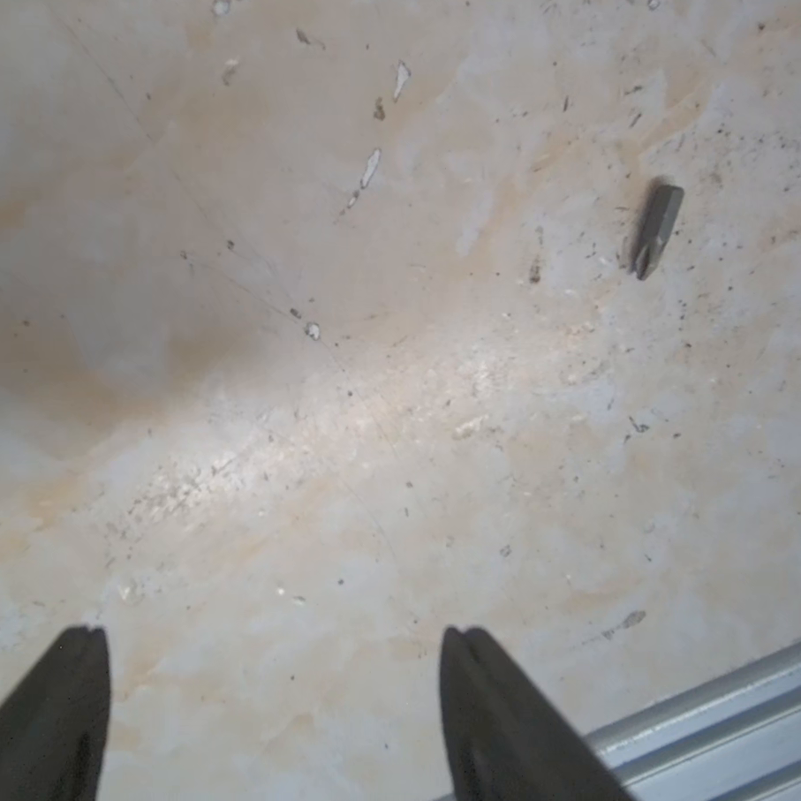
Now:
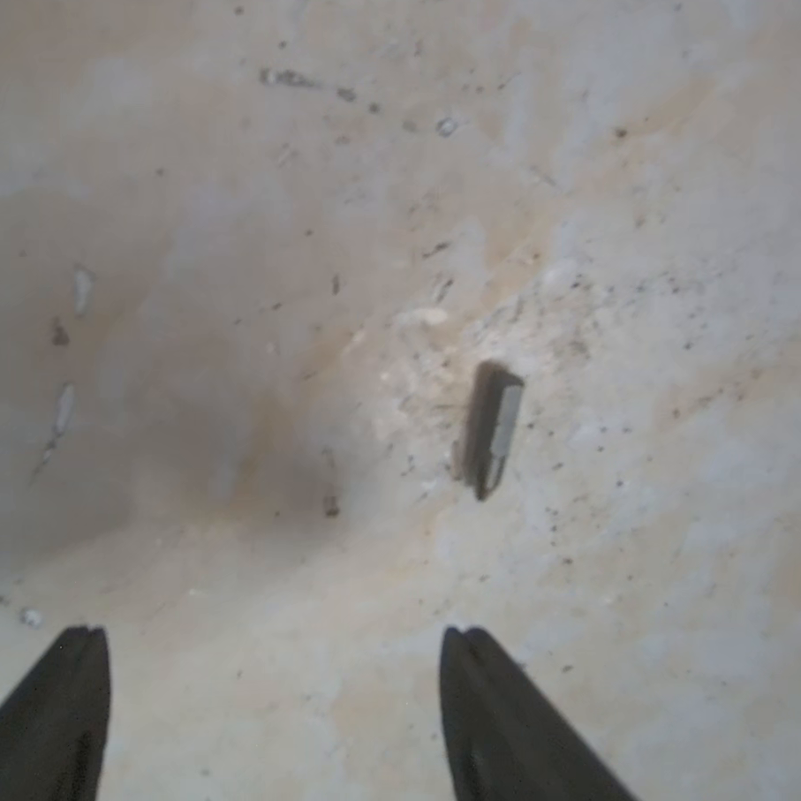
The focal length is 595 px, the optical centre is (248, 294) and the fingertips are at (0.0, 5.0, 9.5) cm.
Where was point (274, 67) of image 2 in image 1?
out of view
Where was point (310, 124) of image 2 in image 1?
out of view
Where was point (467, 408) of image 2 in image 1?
[638, 212]
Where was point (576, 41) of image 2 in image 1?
out of view
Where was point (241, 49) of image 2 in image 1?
out of view
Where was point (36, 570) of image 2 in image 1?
[325, 294]
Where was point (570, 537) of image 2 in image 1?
[692, 326]
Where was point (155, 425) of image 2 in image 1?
[429, 190]
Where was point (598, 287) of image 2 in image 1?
[733, 135]
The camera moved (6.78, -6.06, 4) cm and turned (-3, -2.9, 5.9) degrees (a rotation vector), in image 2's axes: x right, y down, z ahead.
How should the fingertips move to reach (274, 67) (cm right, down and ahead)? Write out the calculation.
Match in image 1: out of view, so can't triangulate
Estimated depth ≈ 9.6 cm
Right of the camera ≈ 0.4 cm
Down from the camera ≈ -3.4 cm
Offset = (right, down, depth) − fingertips = (0.4, -3.4, 9.6) − (0.0, 5.0, 9.5) = (0.4, -8.4, 0.1) cm
Between the fingers? no
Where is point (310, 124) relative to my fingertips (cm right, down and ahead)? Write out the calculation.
Match in image 1: out of view, so can't triangulate
Estimated depth ≈ 9.8 cm
Right of the camera ≈ 1.0 cm
Down from the camera ≈ -2.6 cm
Offset = (right, down, depth) − fingertips = (1.0, -2.6, 9.8) − (0.0, 5.0, 9.5) = (1.0, -7.6, 0.3) cm
Between the fingers? no
